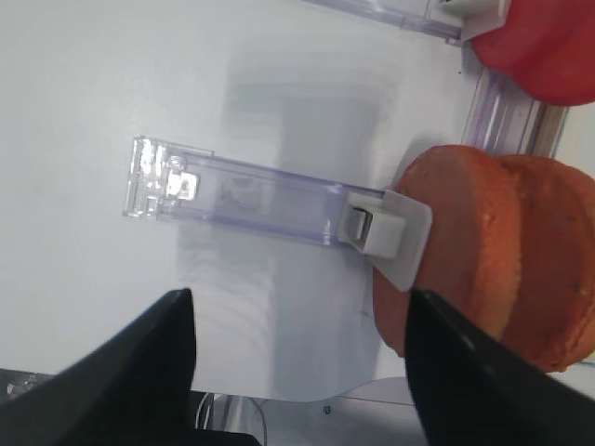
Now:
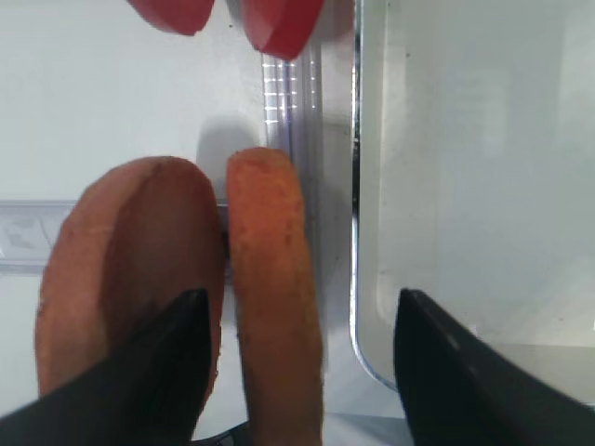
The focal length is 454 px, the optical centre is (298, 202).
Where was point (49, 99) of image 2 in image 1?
[306, 87]
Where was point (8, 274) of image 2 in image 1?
[203, 225]
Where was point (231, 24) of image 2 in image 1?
[460, 71]
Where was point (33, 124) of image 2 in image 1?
[284, 102]
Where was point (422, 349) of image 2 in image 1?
on the gripper
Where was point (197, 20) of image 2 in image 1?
[516, 68]
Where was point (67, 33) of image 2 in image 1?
[341, 43]
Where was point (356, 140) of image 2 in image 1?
hidden
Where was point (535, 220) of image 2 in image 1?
out of view
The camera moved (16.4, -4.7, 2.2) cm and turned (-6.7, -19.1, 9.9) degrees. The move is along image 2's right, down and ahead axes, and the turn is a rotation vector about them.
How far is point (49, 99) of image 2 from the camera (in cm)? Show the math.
Same point in image 1: (306, 87)
Lens distortion: small
Without the rotation = (306, 87) rotated by (6.7, 19.1, -9.9) degrees = (439, 6)
Parallax in x = 439 − 49 = 390 px
Pixels from centre = 439 − 298 = 141 px
Depth = (focal length × move right − pixels from centre × move ahead) / parallax = (454 × 16.4 − 141 × 2.2) / 390 = (7445.6 − 310.2) / 390 = 7135.4 / 390 = 18.3 cm
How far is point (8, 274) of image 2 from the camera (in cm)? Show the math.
Same point in image 1: (203, 225)
Lens distortion: small
Without the rotation = (203, 225) rotated by (6.7, 19.1, -9.9) degrees = (356, 174)
Parallax in x = 356 − 8 = 348 px
Pixels from centre = 356 − 298 = 58 px
Depth = (focal length × move right − pixels from centre × move ahead) / parallax = (454 × 16.4 − 58 × 2.2) / 348 = (7445.6 − 127.6) / 348 = 7318 / 348 = 21.0 cm
